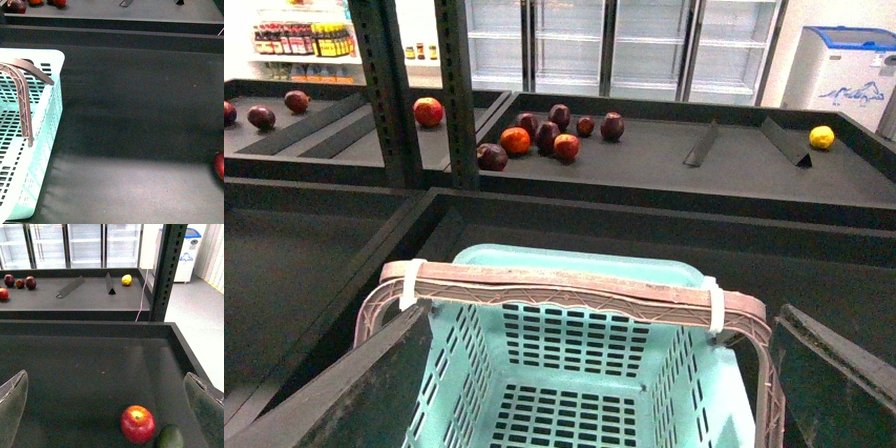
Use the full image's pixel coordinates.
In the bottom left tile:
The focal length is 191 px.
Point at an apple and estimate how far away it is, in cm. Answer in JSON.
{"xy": [138, 424], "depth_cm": 43.1}
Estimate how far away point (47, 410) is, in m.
0.539
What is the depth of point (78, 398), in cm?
57.1
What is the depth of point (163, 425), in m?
0.486
